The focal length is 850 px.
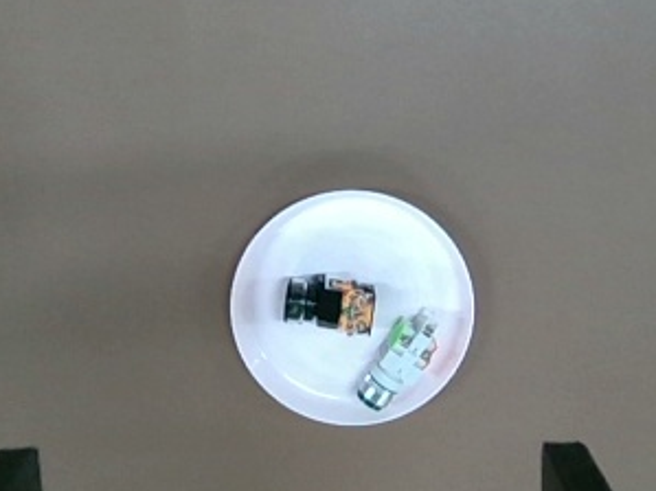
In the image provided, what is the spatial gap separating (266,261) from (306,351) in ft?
0.255

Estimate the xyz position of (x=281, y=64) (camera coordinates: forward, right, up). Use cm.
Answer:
(62.7, -3.5, 13.6)

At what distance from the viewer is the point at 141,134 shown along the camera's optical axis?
0.644 meters

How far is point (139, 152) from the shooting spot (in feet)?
2.124

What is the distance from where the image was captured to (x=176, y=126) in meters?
0.641

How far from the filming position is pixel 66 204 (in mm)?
660

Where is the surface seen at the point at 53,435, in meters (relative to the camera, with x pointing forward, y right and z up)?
(0.705, -0.220, -0.151)

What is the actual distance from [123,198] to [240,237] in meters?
0.094

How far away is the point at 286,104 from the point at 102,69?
142 mm

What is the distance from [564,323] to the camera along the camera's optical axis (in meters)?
0.665

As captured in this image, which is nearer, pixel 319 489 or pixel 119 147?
pixel 119 147

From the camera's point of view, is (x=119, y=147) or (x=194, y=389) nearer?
(x=119, y=147)

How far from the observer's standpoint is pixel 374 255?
2.145 feet

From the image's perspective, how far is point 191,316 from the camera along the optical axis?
677 mm

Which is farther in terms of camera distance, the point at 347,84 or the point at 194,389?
the point at 194,389

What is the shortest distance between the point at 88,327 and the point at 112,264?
0.183 feet

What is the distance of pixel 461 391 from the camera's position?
2.235 ft

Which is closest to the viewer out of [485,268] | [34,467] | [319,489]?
[34,467]

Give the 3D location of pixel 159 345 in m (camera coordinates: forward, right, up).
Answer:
(0.683, -0.133, -0.077)

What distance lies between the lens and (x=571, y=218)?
2.115 feet

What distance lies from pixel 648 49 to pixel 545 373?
0.262 metres

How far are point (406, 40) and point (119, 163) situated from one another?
23.7 centimetres

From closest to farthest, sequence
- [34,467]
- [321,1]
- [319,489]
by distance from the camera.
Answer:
[34,467] → [321,1] → [319,489]
